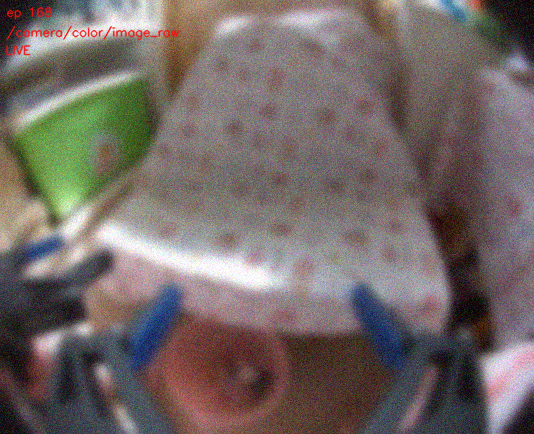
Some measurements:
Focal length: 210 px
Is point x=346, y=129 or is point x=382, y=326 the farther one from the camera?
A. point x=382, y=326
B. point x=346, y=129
B
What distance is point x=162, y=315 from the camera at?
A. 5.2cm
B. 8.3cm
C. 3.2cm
B
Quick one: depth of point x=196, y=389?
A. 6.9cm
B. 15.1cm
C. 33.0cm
C
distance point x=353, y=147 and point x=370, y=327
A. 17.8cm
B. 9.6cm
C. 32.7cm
C
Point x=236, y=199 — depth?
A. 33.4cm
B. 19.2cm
A
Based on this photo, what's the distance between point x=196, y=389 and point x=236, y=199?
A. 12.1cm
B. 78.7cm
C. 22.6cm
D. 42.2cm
D
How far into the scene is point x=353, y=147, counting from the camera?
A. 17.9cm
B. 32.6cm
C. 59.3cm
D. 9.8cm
B
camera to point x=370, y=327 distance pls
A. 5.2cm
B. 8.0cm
B
